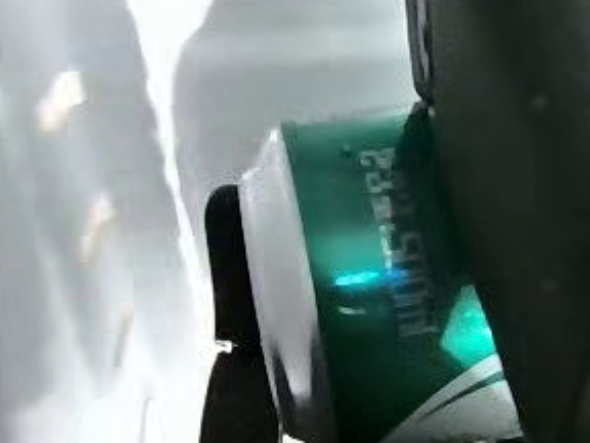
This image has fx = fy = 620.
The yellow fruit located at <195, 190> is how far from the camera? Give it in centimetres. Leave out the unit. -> yellow fruit not found
Give the pixel coordinates of the can. -> <365, 312>
